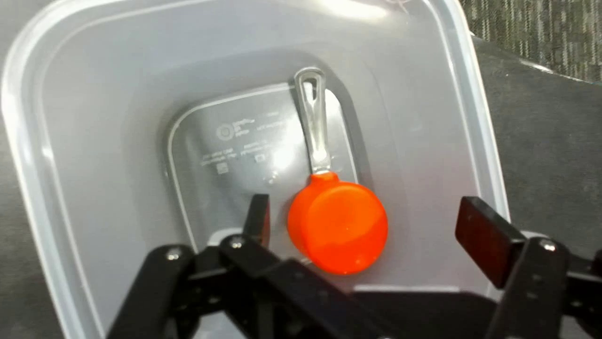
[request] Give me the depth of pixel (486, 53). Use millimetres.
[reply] Estimated at 245 millimetres.
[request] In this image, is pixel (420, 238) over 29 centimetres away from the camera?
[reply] No
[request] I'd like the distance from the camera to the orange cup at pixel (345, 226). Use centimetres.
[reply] The orange cup at pixel (345, 226) sits about 19.5 centimetres away.
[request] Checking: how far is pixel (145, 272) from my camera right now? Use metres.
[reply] It's 0.096 metres away.
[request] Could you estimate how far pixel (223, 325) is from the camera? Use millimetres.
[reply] 211 millimetres from the camera.
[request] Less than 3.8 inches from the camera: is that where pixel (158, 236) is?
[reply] No
